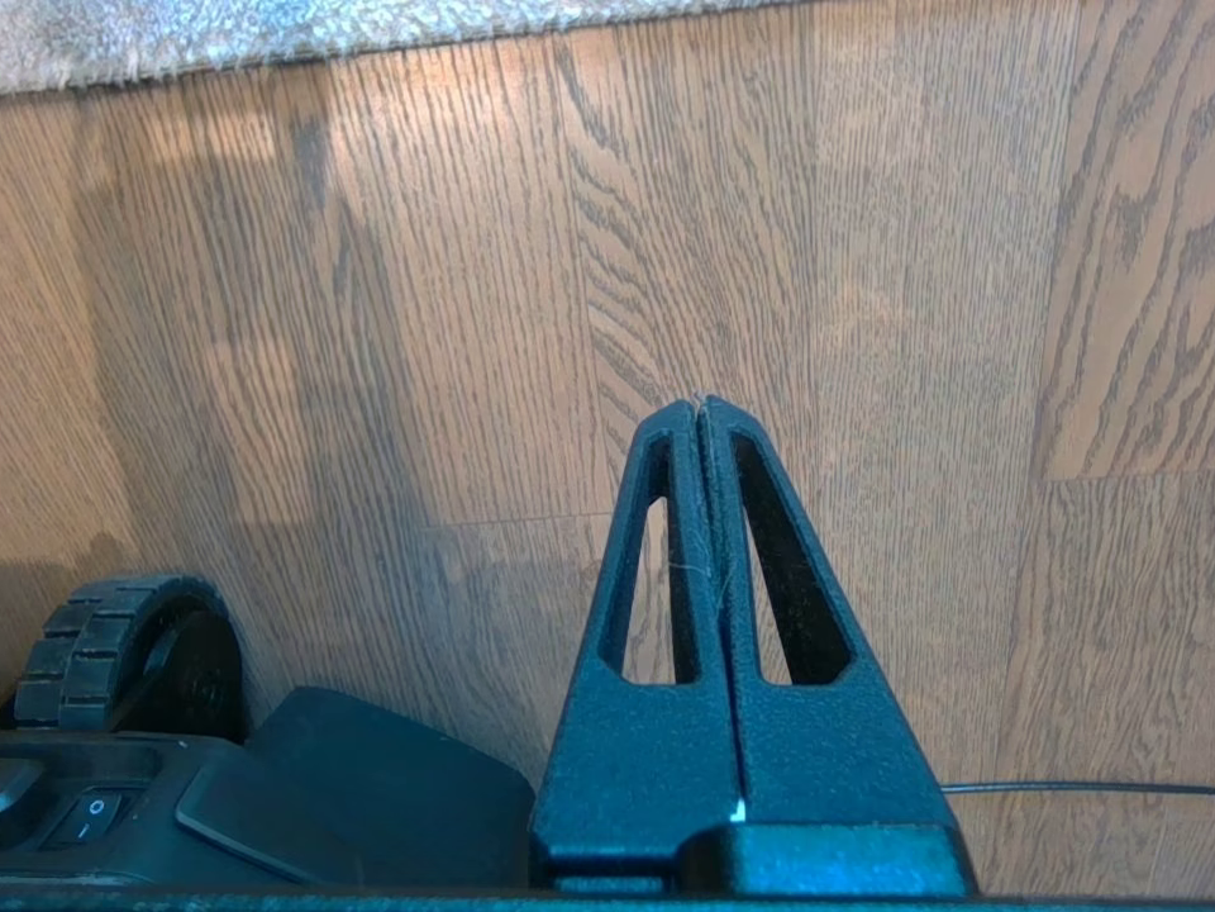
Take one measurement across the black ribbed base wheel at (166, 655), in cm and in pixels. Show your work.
Actual size ≈ 12.5 cm
Edge pixels: (32, 648), (240, 659)
Apparent size = √((240 - 32)² + (659 - 648)²) = 208 px
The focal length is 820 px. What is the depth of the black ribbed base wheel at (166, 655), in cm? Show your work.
Distance = focal length · actual size / apparent size = 820 · 12.5 / 208 = 49.3 cm
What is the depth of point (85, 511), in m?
0.52
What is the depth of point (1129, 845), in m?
0.59
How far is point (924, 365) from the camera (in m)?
0.45
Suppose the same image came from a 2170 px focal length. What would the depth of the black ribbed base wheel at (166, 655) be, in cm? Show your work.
Distance = focal length · actual size / apparent size = 2170 · 12.5 / 208 = 130.4 cm
